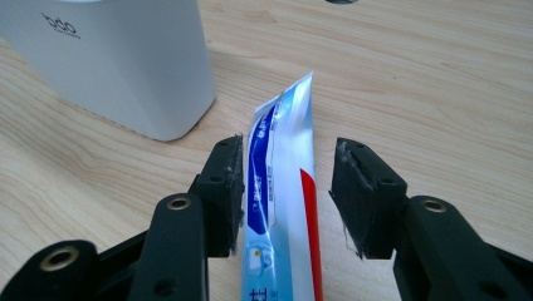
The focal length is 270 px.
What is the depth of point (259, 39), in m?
0.284
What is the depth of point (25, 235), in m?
0.174
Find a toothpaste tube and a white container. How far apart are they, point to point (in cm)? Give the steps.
Toothpaste tube: pixel (282, 272), depth ≈ 12.2 cm
White container: pixel (116, 52), depth ≈ 14.0 cm
Gap in the image plane ≈ 13.5 cm
Depth gap = 14.0 - 12.2 = 1.8 cm
Total distance = √(gap in the image plane² + depth gap²) = √(13.5² + 1.8²) = 13.6 cm
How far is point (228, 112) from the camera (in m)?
0.227
